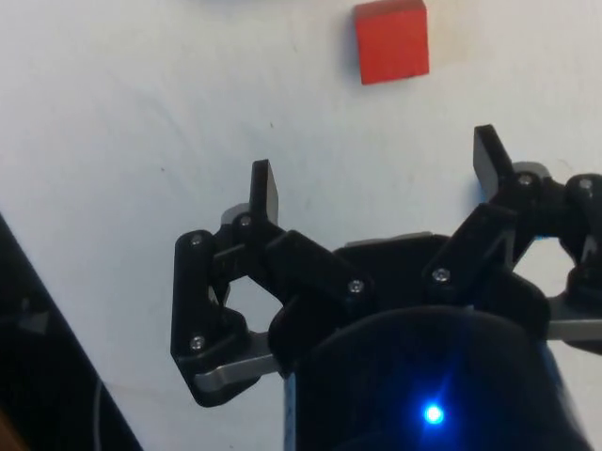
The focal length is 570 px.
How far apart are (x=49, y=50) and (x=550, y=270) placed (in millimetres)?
497

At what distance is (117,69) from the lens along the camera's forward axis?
483 millimetres

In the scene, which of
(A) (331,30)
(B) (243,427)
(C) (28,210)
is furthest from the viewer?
(B) (243,427)

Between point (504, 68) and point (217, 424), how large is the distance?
532 millimetres

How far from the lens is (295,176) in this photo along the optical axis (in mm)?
526

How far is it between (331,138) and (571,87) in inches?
7.80

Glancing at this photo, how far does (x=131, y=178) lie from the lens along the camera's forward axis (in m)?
0.539

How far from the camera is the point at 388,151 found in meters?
0.507

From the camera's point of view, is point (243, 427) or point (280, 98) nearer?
point (280, 98)

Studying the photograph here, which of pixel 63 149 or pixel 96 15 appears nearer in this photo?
pixel 96 15

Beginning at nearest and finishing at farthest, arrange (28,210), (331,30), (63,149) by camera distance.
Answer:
(331,30) → (63,149) → (28,210)

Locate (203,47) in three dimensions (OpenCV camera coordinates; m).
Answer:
(-0.081, -0.153, 0.467)

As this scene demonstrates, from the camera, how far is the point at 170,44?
46.8 centimetres

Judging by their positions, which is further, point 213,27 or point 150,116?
point 150,116

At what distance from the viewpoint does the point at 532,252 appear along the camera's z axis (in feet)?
1.825

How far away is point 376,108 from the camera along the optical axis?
486 millimetres

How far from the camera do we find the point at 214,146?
515 mm

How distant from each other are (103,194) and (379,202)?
263mm

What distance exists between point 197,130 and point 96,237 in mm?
165

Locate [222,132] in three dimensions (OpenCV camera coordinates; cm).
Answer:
(-7.1, -9.1, 50.7)

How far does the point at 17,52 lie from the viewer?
48.0 centimetres

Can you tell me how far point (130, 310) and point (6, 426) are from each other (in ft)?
1.416

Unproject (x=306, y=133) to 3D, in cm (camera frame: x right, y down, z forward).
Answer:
(0.3, -9.0, 50.3)
